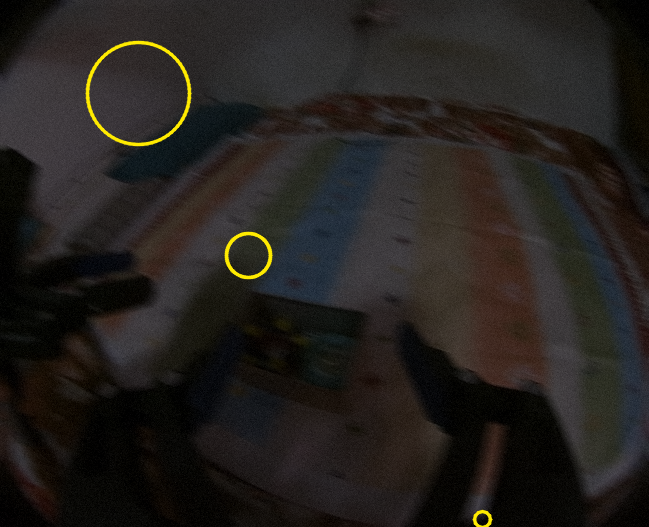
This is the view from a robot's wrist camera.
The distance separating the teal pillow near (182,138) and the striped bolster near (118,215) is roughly 40.0 cm.
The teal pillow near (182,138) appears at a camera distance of 75.7 cm.
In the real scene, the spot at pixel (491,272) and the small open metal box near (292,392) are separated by 32.3 cm, point to point.
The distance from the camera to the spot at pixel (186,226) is 52.5 cm.
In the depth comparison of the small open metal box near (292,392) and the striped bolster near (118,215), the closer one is the small open metal box.
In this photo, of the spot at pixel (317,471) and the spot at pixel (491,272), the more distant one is the spot at pixel (491,272).
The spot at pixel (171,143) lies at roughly 73.7 cm from the camera.
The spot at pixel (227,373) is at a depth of 8.7 cm.
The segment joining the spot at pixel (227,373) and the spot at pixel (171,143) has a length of 98.5 cm.
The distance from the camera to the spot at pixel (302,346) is 28.5 cm.
